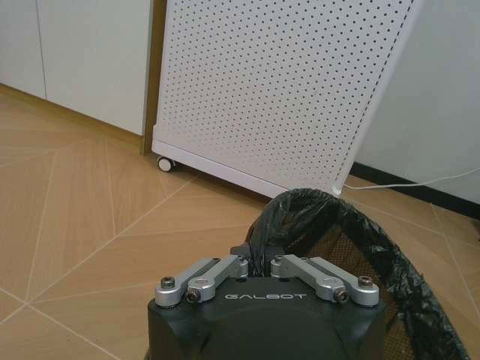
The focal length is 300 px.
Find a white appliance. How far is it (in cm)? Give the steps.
Position in the image: (272, 85)
Edge pixels: (160, 98), (380, 98)
Apparent size = 380 - 160 = 220 px
True size ≈ 55.3 cm
Distance = focal length × true size / apparent size = 300 × 55.3 / 220 = 75.4 cm
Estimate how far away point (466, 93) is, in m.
0.981
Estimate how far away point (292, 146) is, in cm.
73.0
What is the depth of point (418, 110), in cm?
105.0
